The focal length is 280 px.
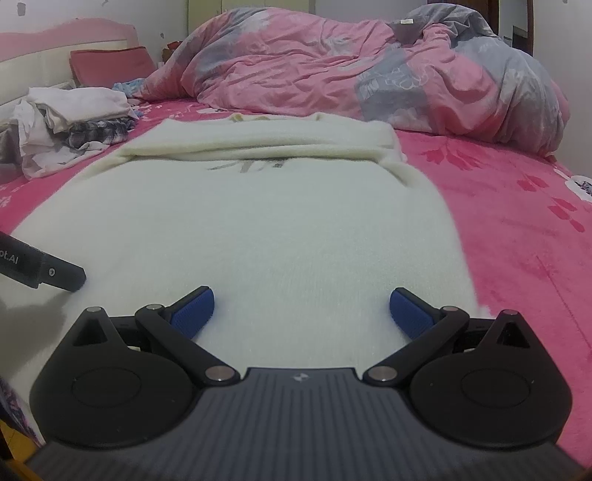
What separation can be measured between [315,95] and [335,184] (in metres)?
0.371

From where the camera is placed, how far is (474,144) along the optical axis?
483mm

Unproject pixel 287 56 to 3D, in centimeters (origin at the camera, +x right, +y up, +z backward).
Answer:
(-4.2, 53.2, -73.6)

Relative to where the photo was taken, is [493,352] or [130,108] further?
[130,108]

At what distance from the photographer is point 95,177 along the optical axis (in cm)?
29.7

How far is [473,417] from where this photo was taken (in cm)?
3.6

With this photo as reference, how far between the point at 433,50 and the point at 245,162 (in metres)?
0.533

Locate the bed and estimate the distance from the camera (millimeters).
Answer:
(518, 241), 190 millimeters

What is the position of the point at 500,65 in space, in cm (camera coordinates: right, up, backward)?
(46.2, 37.9, -42.9)

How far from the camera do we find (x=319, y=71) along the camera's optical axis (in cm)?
62.6

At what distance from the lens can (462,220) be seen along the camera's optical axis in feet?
0.720

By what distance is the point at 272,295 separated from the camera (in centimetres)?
14.3

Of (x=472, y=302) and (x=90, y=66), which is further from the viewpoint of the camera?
(x=90, y=66)

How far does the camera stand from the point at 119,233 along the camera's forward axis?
7.46 inches

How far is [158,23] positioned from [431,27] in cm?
191.6

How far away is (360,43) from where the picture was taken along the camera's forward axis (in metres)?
0.705

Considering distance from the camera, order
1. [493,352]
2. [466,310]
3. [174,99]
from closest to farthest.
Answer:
[493,352]
[466,310]
[174,99]

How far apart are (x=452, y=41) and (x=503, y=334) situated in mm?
833
